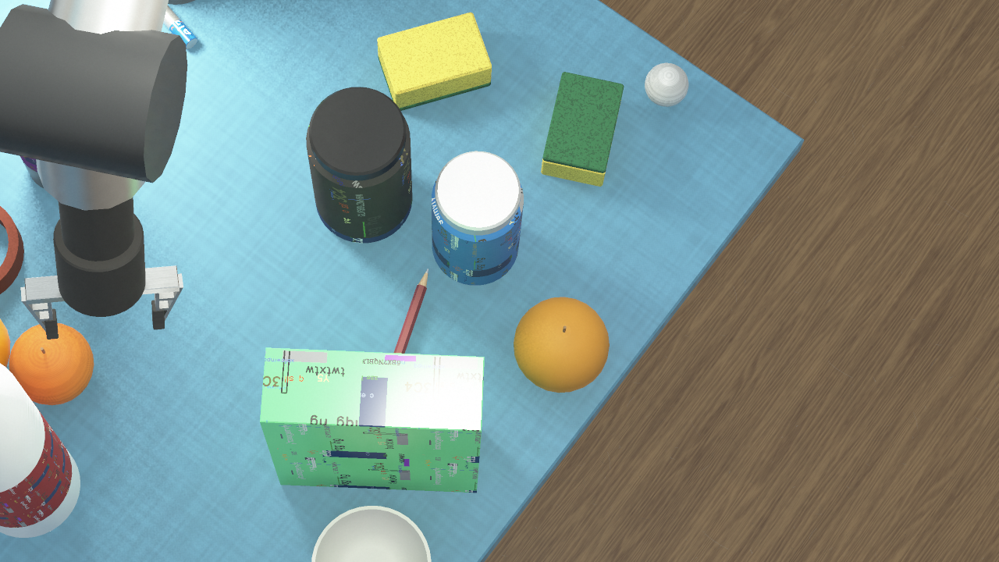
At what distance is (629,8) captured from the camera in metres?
2.720

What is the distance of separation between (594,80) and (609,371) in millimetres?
265

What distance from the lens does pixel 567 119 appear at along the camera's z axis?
5.594 feet

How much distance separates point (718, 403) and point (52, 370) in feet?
3.776

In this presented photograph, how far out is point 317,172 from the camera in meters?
1.582

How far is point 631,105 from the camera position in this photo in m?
1.753

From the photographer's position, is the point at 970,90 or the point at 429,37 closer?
the point at 429,37

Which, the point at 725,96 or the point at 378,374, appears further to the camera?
the point at 725,96

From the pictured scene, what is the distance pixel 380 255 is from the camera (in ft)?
5.566

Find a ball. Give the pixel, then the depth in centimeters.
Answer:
(666,84), 171.9 centimeters

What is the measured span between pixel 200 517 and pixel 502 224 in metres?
0.357

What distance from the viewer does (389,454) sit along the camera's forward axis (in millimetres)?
1514

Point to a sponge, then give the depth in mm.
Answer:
[435,61], 1719 mm

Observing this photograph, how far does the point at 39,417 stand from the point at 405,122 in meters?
0.385

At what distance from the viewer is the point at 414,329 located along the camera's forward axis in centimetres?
167.4

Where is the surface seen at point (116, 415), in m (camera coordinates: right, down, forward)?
(-0.328, 0.115, 1.640)

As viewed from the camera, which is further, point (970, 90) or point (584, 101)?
point (970, 90)

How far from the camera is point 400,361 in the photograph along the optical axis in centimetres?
145.4

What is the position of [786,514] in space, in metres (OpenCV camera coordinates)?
(0.372, 0.303, 2.479)
